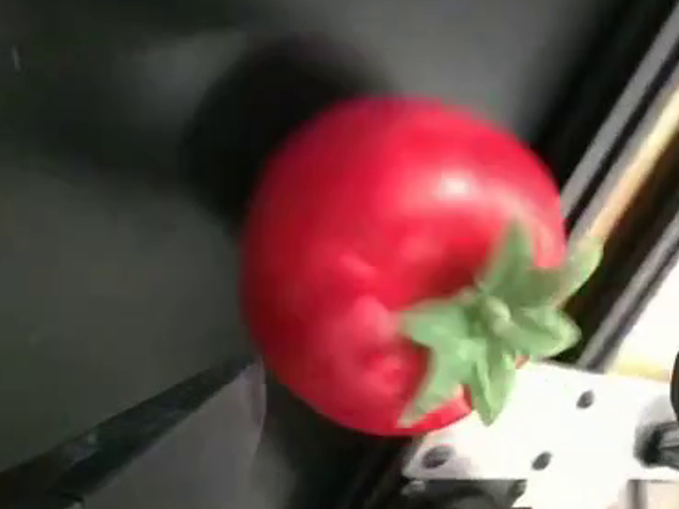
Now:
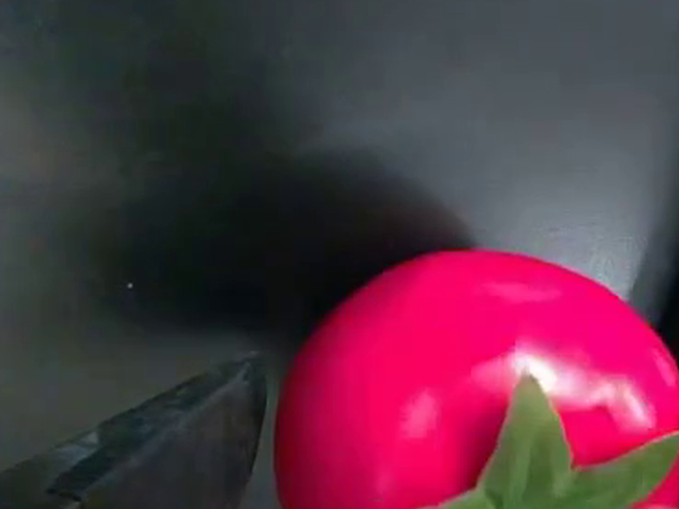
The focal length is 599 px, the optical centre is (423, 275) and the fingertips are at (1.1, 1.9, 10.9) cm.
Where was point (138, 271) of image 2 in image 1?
[31, 47]
